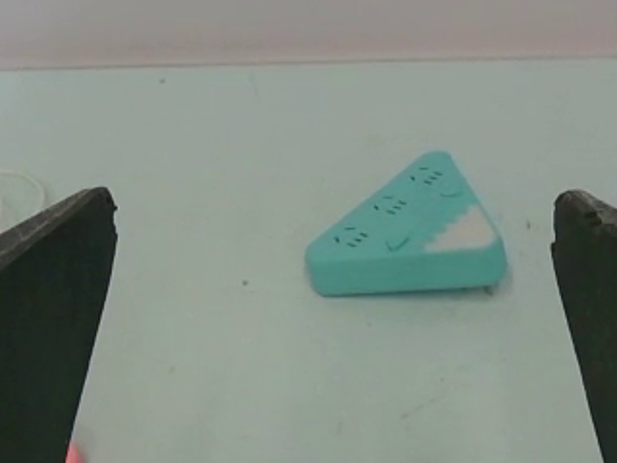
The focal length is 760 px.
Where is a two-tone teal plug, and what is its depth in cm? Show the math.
Pixel: (425, 232)
Edge pixels: (330, 227), (490, 218)
Apparent size = sqrt((490 - 330)**2 + (227 - 218)**2) = 160 px
Physical size ~ 11.1 cm
Distance = focal length * physical size / apparent size = 760 * 11.1 / 160 = 52.7 cm
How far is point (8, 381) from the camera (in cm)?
10.3
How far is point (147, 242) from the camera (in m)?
0.581
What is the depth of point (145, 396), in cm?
46.9
